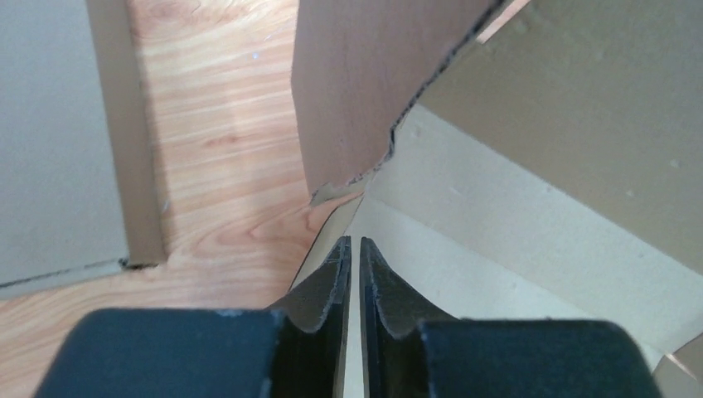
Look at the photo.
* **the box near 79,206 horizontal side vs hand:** left
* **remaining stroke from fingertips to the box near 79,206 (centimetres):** 2.5
